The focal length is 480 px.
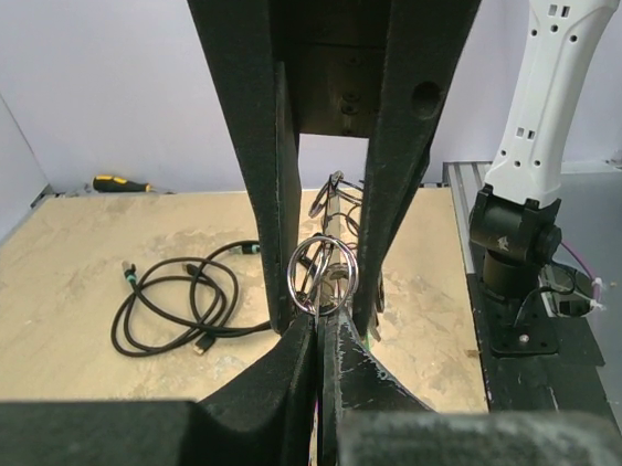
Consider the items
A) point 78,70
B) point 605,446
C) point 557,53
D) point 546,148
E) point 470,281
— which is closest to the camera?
point 605,446

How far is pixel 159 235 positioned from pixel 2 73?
379mm

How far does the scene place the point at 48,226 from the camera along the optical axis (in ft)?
2.652

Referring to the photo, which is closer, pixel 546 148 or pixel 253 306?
pixel 546 148

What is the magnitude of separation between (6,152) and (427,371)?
77.7 centimetres

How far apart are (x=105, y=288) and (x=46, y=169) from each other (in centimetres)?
38.5

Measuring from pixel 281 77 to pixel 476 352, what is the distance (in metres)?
0.457

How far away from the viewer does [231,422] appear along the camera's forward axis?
67 millimetres

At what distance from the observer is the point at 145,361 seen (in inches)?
21.92

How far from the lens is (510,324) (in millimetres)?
510

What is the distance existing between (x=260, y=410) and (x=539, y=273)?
554 mm

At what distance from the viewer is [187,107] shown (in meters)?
0.797

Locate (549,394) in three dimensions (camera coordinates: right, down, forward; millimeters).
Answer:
(234, 159, 444)

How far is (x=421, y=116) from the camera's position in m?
0.119

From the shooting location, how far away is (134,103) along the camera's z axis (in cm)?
80.7

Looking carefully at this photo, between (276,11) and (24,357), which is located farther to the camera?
(24,357)

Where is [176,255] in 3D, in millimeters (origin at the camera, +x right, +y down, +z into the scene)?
(-193, 33, 704)

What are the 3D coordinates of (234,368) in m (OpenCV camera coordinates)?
(-0.083, 0.149, 0.531)

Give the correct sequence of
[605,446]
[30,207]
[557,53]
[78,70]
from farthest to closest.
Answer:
[30,207] > [78,70] > [557,53] > [605,446]

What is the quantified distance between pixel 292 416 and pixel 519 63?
0.729m

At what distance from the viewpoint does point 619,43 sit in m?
0.629

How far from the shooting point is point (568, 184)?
2.308 ft

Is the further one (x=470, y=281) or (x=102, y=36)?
(x=102, y=36)
